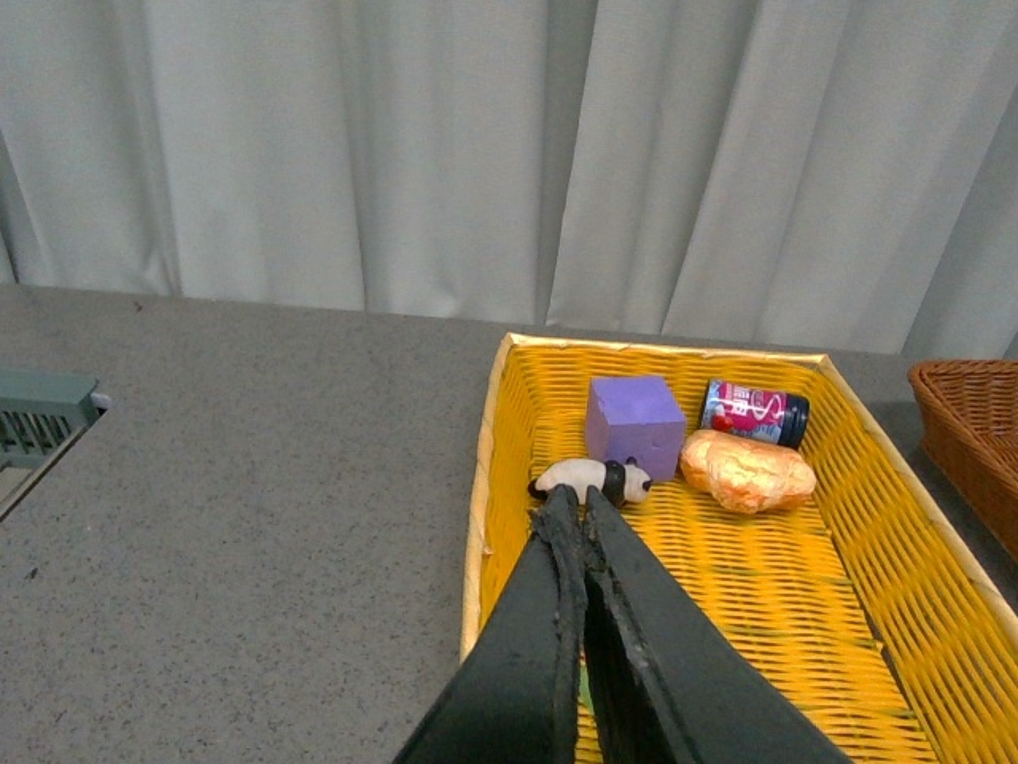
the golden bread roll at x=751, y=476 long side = 0.091m
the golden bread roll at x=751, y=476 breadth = 0.052m
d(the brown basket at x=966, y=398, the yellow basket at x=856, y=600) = 0.264m
